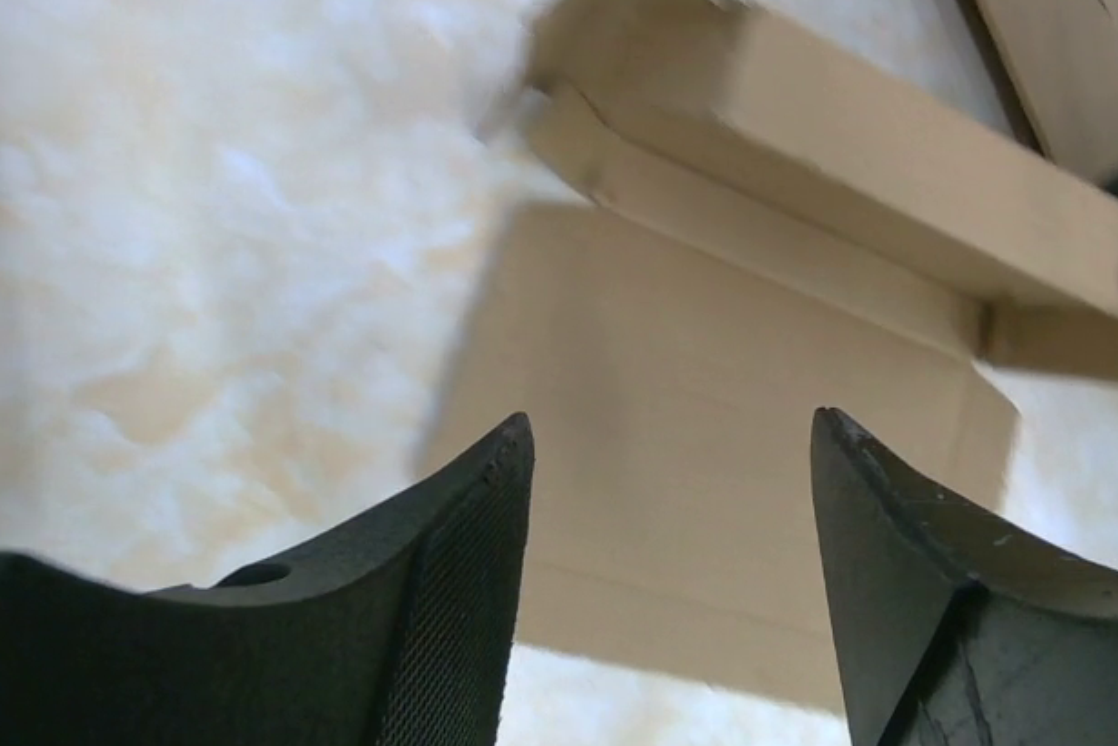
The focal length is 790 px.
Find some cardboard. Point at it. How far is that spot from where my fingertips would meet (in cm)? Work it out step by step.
Where the fingertips would meet: pixel (676, 428), depth ≈ 14.9 cm
Cardboard: pixel (671, 361), depth ≈ 30.9 cm
Forward = object depth − fingertip depth = 30.9 − 14.9 = 16.0 cm
Right of the fingertips ≈ -0.2 cm
Down from the fingertips ≈ -0.5 cm
Straight-line distance = √(forward² + right² + down²) = √(16.0² + (-0.2)² + (-0.5)²) = 16.0 cm
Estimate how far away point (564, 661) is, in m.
0.285
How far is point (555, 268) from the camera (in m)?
0.295
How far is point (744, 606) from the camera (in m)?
0.312
